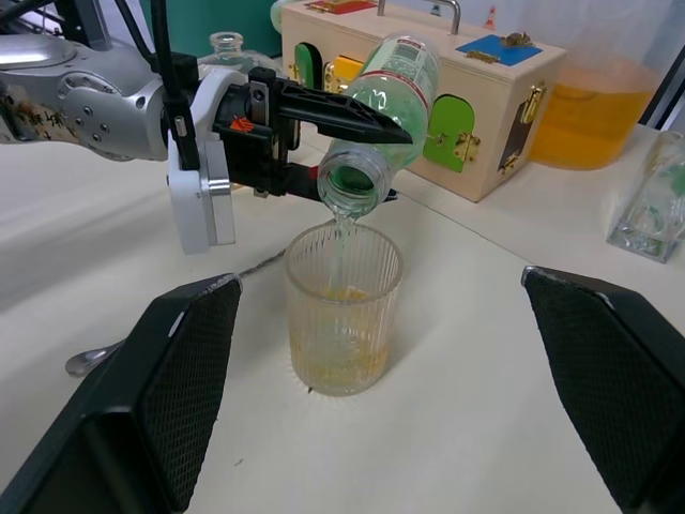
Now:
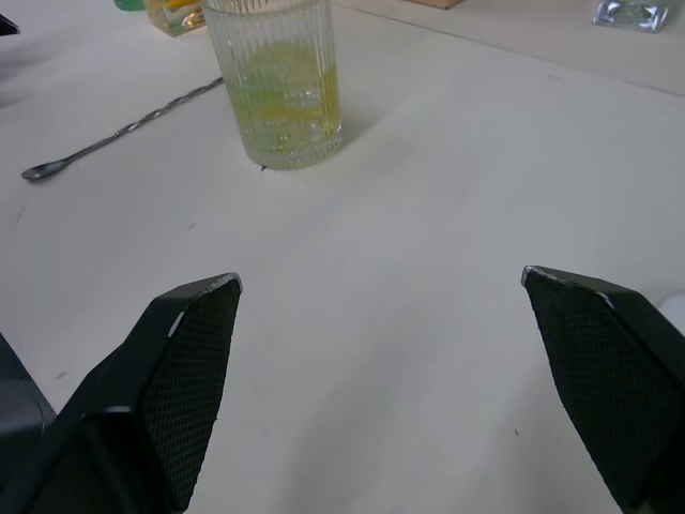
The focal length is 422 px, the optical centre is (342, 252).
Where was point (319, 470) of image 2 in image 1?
out of view
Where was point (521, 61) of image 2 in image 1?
hidden
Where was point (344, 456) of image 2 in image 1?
out of view
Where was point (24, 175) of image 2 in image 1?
[67, 367]
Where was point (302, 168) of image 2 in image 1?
[346, 395]
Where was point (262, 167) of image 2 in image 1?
[309, 389]
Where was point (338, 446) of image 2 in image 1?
out of view
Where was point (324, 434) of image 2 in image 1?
out of view
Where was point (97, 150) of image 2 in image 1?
hidden
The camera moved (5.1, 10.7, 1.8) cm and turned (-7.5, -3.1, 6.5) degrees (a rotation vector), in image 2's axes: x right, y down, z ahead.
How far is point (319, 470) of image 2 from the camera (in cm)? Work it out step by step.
Same point in image 1: out of view, so can't triangulate
Depth: about 14.9 cm
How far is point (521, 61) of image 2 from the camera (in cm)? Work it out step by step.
Same point in image 1: hidden, so can't triangulate
Depth: about 32.8 cm
